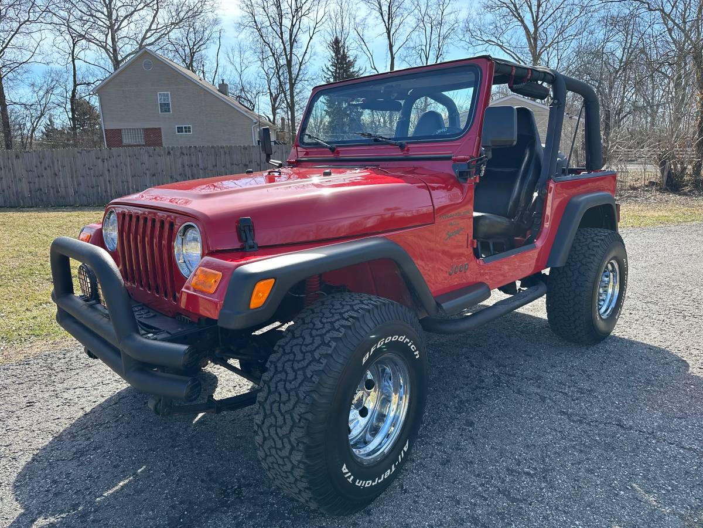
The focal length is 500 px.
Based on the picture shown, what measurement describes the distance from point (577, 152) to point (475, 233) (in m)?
14.1

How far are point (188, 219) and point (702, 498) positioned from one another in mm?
2622

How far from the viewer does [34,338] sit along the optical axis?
4309mm

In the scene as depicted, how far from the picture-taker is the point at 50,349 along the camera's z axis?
4090 millimetres

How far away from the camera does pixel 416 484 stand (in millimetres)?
2424

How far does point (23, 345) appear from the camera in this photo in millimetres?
4180

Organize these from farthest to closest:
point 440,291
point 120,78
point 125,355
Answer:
point 120,78 → point 440,291 → point 125,355

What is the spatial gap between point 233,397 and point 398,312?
2.84 feet

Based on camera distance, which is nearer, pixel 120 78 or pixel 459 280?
pixel 459 280

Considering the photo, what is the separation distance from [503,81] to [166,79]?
1135 inches

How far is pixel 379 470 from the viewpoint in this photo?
226cm

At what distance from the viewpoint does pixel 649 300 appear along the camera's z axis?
5211 mm

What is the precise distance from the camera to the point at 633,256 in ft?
23.8

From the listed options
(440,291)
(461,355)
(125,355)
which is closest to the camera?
(125,355)

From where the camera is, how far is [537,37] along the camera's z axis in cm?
2733

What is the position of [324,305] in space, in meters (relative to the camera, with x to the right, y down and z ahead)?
(-0.12, 0.19, 2.24)

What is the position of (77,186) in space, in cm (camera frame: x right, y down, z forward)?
(-808, -227, 1481)

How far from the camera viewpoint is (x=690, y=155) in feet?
52.6

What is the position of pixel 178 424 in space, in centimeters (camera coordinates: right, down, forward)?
(-103, 96, 300)

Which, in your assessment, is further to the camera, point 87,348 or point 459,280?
point 459,280

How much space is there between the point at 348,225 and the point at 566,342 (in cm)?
264

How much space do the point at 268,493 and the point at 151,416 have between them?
110cm

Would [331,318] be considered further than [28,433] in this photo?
No
